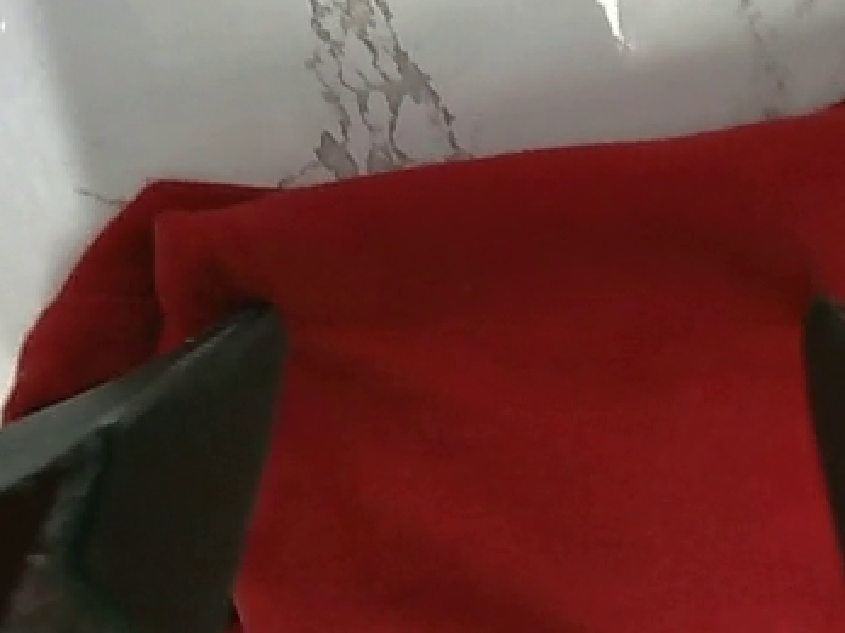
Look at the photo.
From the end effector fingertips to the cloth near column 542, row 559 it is 4.7 cm.
